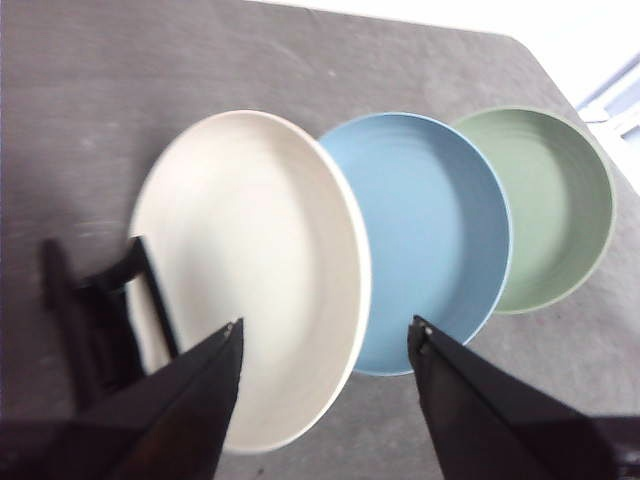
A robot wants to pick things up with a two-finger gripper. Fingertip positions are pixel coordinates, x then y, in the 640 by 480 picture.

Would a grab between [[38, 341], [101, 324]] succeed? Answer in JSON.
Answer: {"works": true}

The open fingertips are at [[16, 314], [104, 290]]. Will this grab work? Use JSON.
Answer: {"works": true}

